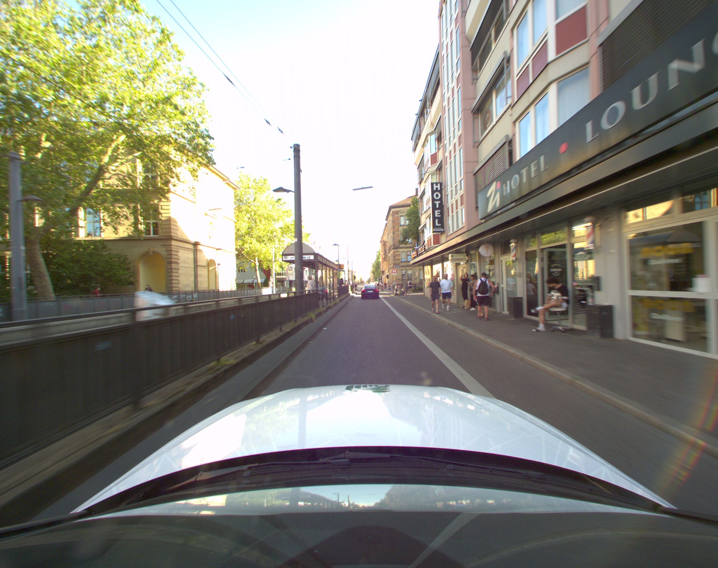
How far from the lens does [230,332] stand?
14.1 ft

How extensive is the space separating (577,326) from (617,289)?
160 centimetres

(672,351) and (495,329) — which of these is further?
(495,329)

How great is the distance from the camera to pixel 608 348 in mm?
5323

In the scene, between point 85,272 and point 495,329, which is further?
point 85,272

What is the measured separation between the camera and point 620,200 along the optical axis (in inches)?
225

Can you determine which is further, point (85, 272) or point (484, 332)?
point (85, 272)

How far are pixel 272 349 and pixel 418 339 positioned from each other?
12.5 ft

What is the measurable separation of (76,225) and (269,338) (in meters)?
13.6

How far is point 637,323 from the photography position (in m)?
5.86

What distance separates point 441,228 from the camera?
53.0 ft

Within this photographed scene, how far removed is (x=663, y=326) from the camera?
18.7 ft

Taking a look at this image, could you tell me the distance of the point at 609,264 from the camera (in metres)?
6.09

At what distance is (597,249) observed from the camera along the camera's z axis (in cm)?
638

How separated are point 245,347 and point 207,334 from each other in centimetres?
135

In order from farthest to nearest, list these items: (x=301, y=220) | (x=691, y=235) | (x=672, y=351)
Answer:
(x=301, y=220)
(x=691, y=235)
(x=672, y=351)

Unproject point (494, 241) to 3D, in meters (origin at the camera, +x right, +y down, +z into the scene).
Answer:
(5.47, -1.72, 11.31)

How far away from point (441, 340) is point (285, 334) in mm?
4019

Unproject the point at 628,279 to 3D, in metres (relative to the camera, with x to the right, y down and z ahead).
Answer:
(5.64, -0.06, 5.73)

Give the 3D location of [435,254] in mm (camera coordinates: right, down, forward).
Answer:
(4693, -1811, 17564)

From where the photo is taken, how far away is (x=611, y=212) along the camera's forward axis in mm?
5976

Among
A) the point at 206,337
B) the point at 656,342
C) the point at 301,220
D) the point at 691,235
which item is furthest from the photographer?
the point at 301,220

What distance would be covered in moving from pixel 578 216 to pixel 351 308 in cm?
1273
